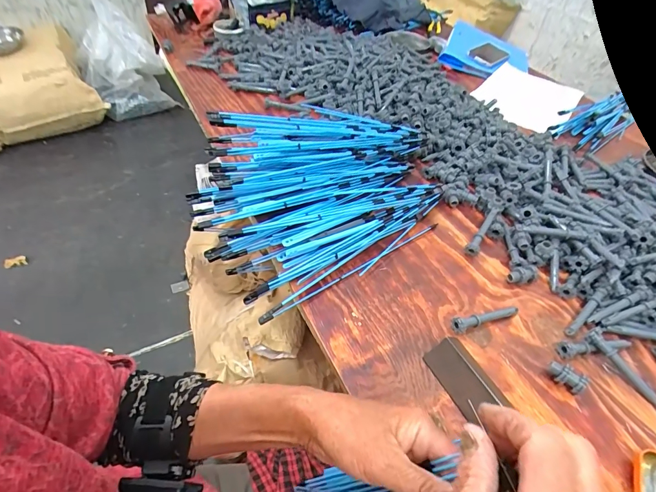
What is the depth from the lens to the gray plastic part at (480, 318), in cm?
47.0
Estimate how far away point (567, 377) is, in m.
0.408
